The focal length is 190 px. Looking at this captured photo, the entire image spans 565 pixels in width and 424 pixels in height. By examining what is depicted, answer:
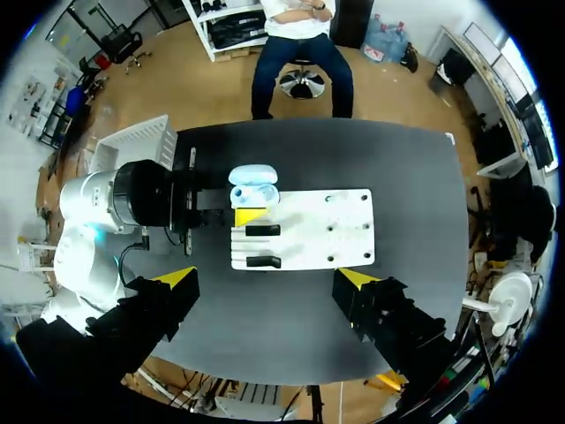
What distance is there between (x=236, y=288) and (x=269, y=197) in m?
0.265

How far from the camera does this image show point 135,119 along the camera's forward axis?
1458 mm

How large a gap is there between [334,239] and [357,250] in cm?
5.5

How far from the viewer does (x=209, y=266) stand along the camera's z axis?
0.379 metres

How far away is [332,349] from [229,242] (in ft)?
1.138

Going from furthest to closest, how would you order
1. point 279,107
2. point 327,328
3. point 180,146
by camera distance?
point 279,107
point 180,146
point 327,328

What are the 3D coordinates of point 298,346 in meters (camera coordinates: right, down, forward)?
(0.060, 0.316, 0.329)

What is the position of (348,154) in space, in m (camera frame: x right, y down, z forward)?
(0.173, -0.117, 0.389)

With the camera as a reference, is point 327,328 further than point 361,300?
Yes

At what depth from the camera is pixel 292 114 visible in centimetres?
127.6

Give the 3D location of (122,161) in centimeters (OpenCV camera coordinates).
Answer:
(-49.7, -14.8, 46.0)

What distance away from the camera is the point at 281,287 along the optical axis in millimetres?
357

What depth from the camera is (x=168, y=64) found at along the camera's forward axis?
1565 mm

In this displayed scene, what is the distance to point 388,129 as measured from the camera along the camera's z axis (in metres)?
0.389

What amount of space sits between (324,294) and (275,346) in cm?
16.8

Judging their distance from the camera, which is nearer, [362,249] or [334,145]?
[362,249]

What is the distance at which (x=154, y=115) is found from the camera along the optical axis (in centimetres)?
142.4

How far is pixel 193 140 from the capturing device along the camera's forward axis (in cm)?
43.8

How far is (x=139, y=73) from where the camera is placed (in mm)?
1635

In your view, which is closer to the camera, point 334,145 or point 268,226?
point 268,226

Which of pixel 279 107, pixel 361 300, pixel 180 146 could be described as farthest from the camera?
pixel 279 107

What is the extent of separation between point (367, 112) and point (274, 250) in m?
1.378

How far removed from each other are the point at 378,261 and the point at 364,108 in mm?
1332
